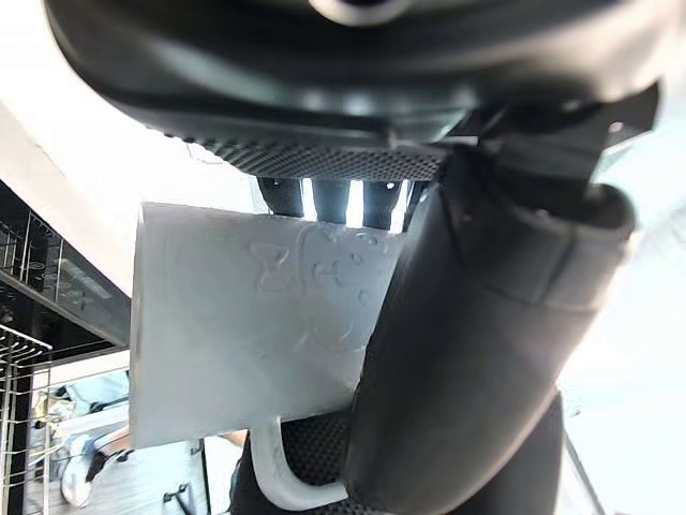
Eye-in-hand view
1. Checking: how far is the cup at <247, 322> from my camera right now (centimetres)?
Approximately 9.4 cm.
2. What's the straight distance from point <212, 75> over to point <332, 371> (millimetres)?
Approximately 78 mm.
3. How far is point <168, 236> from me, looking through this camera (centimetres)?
Approximately 9.0 cm.
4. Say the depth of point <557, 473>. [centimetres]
Approximately 7.5 cm.
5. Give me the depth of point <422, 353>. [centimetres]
Approximately 6.1 cm.
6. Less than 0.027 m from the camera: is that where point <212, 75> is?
No.
